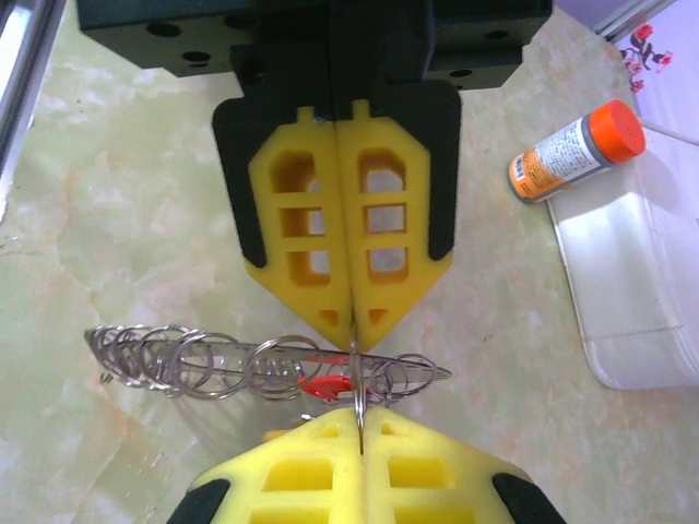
What gripper opening do I need for the orange-capped small bottle? Reply in plain English.
Just about 48 mm.
The orange-capped small bottle is how far from the camera? Reply in plain English.
The orange-capped small bottle sits about 346 mm away.
